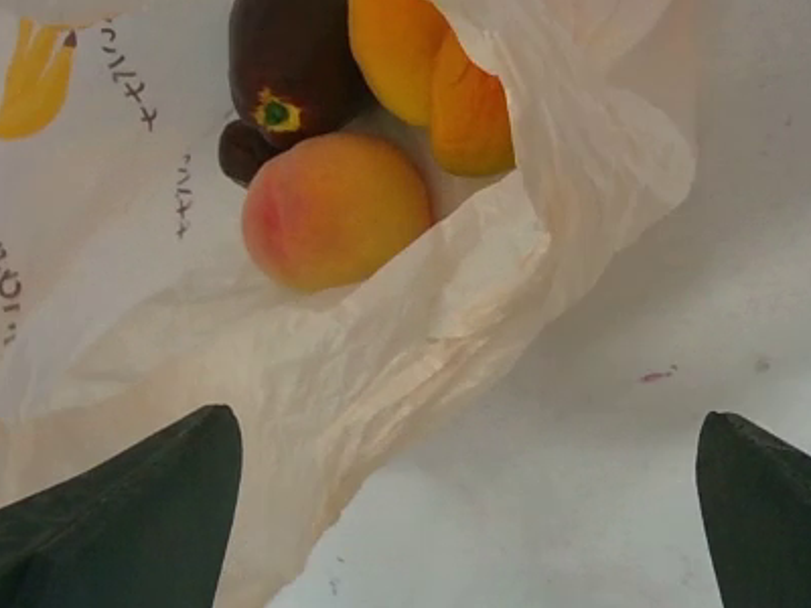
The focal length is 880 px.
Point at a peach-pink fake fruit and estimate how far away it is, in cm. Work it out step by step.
Pixel: (337, 199)
Edges: (260, 267), (400, 152)
Size in the image = √((400 − 260)² + (267 − 152)²) = 181 px
Physical size ≈ 7.6 cm
Distance from the camera = focal length × physical size ÷ size in the image = 880 × 7.6 ÷ 181 = 37.0 cm
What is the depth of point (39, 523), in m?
0.093
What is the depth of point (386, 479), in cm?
42.4
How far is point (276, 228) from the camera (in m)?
0.362
